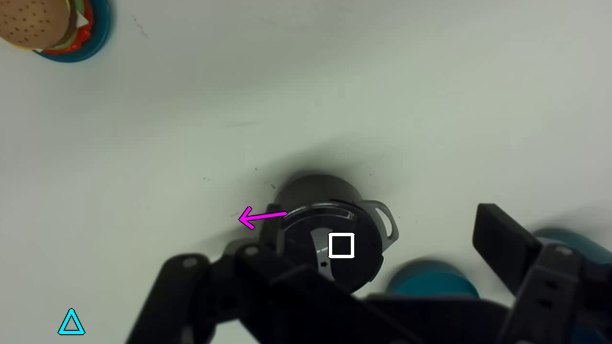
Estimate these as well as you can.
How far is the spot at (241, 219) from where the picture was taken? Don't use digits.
Forty-one centimetres
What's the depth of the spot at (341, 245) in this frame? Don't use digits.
Thirty-two centimetres
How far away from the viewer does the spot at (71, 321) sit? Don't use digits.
Forty-five centimetres
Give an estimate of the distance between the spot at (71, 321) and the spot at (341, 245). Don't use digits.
Thirty-eight centimetres
